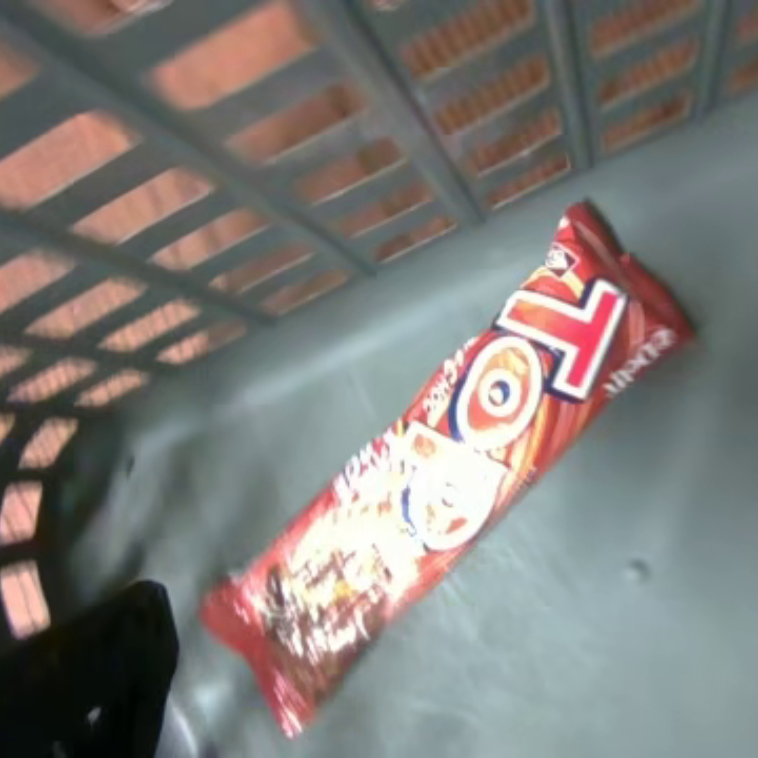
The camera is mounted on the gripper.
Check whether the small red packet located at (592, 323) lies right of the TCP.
yes
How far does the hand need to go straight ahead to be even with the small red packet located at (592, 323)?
about 0.122 m
